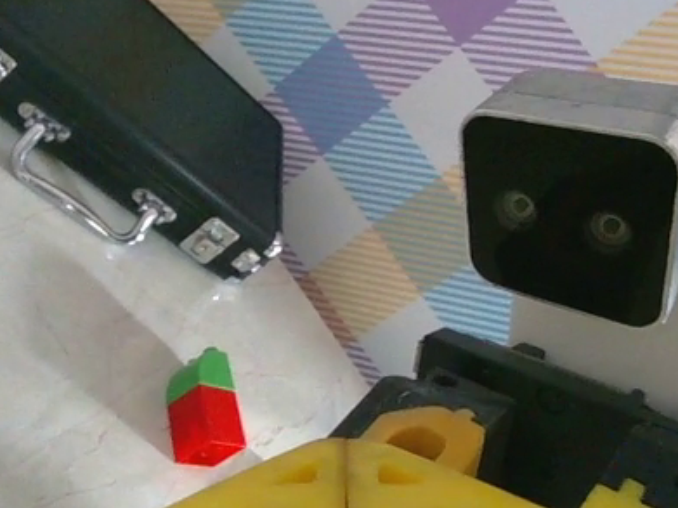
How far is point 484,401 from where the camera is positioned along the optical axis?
146mm

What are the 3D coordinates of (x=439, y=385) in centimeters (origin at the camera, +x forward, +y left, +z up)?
(15.1, -2.2, -2.9)

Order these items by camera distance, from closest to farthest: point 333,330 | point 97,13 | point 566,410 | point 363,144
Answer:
point 566,410
point 97,13
point 363,144
point 333,330

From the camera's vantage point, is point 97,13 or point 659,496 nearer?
point 659,496

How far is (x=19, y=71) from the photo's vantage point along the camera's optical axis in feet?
1.42

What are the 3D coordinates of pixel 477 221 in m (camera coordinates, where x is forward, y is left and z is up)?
(0.144, -0.029, 0.007)

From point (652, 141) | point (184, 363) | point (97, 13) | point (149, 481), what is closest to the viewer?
point (652, 141)

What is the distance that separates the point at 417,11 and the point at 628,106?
22.18 inches

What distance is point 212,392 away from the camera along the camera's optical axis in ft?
1.42

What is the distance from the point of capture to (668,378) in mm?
149

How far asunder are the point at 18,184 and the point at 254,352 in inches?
8.52

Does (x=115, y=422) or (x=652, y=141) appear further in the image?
(x=115, y=422)

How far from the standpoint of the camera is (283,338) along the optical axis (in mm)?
595

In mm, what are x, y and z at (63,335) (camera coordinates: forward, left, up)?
(406, 164, -48)

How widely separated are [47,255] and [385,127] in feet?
1.19

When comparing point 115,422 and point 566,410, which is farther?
point 115,422

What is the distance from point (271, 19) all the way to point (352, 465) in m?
0.67

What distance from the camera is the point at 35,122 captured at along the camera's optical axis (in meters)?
0.45

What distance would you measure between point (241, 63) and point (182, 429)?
42.0 cm

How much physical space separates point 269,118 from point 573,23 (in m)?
0.30

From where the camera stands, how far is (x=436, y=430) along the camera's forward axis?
13.2 centimetres

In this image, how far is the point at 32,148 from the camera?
474 millimetres

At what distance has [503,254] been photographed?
14.4 cm
